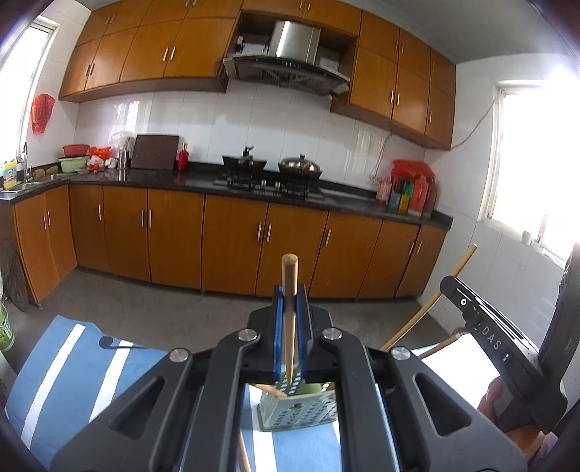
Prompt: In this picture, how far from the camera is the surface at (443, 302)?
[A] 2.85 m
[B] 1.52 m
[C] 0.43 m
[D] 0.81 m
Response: B

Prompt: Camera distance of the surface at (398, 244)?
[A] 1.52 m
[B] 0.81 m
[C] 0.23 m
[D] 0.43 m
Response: A

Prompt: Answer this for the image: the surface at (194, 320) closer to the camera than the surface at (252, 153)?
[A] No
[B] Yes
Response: B

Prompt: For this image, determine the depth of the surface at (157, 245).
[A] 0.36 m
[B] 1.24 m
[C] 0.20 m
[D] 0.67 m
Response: B

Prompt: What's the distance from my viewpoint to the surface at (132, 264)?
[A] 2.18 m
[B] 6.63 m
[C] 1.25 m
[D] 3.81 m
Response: C

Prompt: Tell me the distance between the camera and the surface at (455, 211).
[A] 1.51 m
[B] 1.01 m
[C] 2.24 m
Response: A

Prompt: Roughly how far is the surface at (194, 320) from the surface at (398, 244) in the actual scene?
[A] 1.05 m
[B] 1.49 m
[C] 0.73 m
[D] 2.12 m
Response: B

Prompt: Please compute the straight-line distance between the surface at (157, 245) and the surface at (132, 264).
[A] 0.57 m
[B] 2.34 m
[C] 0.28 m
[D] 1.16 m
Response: C

